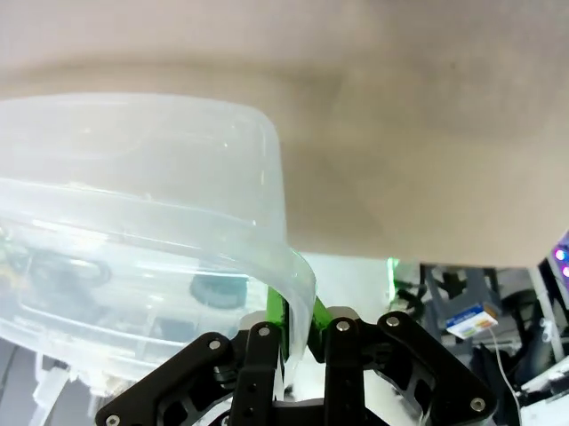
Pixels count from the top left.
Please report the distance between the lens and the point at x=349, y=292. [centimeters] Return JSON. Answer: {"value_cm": 36.4}
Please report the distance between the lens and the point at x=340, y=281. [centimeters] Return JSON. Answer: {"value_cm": 37.0}
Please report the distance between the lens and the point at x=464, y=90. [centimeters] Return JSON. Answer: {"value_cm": 15.9}
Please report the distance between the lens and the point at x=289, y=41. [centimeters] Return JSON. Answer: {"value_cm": 15.3}
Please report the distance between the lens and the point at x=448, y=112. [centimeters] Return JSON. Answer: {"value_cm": 17.1}
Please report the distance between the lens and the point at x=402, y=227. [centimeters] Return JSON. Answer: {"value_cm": 24.6}
